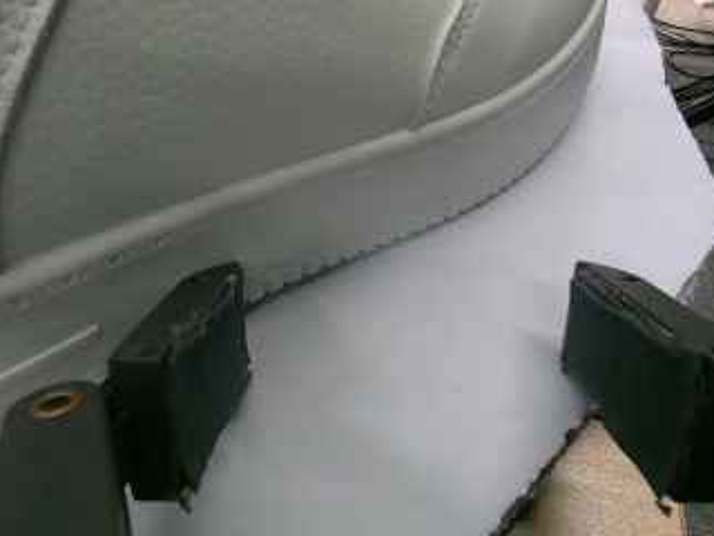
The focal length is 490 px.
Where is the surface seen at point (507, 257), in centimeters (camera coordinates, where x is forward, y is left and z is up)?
(12.7, -3.9, 0.3)

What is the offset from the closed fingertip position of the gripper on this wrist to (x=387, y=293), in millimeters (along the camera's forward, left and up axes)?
(8, 3, 0)

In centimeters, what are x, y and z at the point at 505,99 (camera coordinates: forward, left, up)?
(12.1, -3.7, 4.2)

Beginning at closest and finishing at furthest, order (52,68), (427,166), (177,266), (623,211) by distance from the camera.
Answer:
(52,68) < (177,266) < (427,166) < (623,211)

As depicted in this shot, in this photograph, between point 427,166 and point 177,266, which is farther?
point 427,166

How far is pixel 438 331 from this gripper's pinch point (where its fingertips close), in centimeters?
1.2

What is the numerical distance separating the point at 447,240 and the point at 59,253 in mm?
90

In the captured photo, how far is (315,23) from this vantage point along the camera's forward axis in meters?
0.08

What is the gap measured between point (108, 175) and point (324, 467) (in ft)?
0.21

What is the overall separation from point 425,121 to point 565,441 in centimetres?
7.3

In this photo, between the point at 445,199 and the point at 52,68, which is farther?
the point at 445,199

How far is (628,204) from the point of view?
0.14 metres

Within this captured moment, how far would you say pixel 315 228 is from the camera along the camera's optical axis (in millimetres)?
110

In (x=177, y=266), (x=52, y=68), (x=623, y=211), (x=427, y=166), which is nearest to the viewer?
(x=52, y=68)

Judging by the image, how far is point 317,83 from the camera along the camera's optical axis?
0.291ft

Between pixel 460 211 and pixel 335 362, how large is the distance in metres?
0.06

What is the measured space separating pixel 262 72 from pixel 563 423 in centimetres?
8.8

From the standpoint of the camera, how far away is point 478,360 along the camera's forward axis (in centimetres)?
10.8

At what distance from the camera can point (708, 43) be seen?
1.34m

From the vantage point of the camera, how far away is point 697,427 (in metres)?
0.06

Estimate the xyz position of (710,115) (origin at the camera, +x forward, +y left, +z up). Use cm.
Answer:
(107.0, -79.5, 34.4)

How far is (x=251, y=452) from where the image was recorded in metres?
0.10

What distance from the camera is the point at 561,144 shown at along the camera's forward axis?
15.7 cm

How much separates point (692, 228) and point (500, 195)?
5.2 centimetres

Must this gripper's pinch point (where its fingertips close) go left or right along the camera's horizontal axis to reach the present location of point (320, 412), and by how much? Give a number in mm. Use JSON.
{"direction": "left", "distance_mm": 18}

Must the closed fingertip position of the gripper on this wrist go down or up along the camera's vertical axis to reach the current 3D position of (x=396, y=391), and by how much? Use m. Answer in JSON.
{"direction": "down", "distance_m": 0.020}

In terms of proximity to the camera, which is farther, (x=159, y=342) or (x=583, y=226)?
(x=583, y=226)
